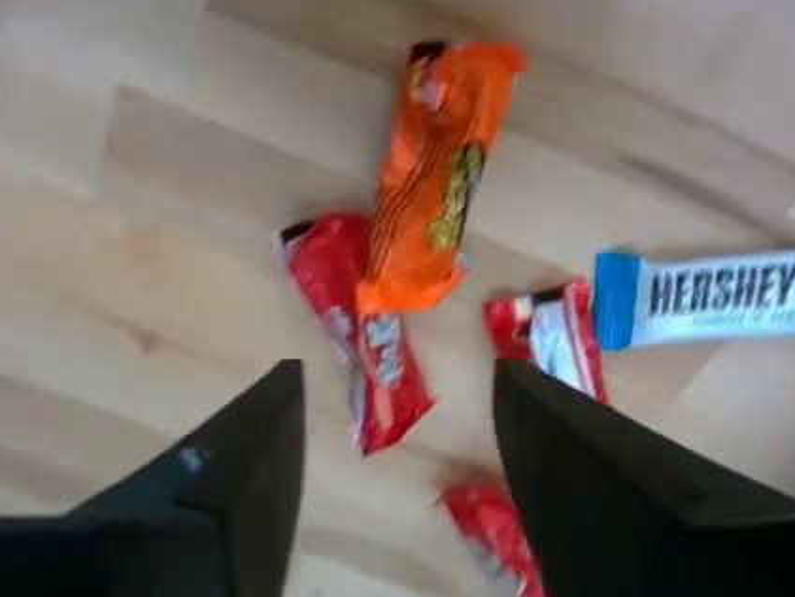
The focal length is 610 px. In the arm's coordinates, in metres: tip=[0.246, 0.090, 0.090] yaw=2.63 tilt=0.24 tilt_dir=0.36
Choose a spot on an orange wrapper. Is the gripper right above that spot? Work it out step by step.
Orange wrapper: pixel (437, 178)
Where the gripper would land: (437, 219)
Error right in the picture ≈ -0.001 m
Error up in the picture ≈ 0.011 m
Picture right, in the arm's axes = (cos(yaw), sin(yaw)) = (cos(2.63), sin(2.63)) = (-0.872, 0.490)
Picture up, in the arm's axes = (-sin(yaw), cos(yaw)) = (-0.490, -0.872)
Move = error right × picture right + error up × picture up = -0.001 × (-0.872, 0.490) + 0.011 × (-0.490, -0.872) = (-0.005, -0.010) m
New position = tip + move = (0.246, 0.090) + (-0.005, -0.010) = (0.241, 0.080) m
Distance to move = √((-0.005)² + (-0.010)²) = 0.011 m
Lined up (within 0.02 m)? 0.011 < 0.02, so yes
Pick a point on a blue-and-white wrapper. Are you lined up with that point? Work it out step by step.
Blue-and-white wrapper: pixel (758, 291)
Where the gripper would land: (437, 219)
Error right in the picture ≈ 0.102 m
Error up in the picture ≈ -0.026 m
Picture right, in the arm's axes = (cos(yaw), sin(yaw)) = (cos(2.63), sin(2.63)) = (-0.872, 0.490)
Picture up, in the arm's axes = (-sin(yaw), cos(yaw)) = (-0.490, -0.872)
Move = error right × picture right + error up × picture up = 0.102 × (-0.872, 0.490) + (-0.026) × (-0.490, -0.872) = (-0.076, 0.073) m
New position = tip + move = (0.246, 0.090) + (-0.076, 0.073) = (0.170, 0.163) m
Distance to move = √((-0.076)² + 0.073²) = 0.105 m
Lined up (within 0.02 m)? 0.105 ≥ 0.02, so no
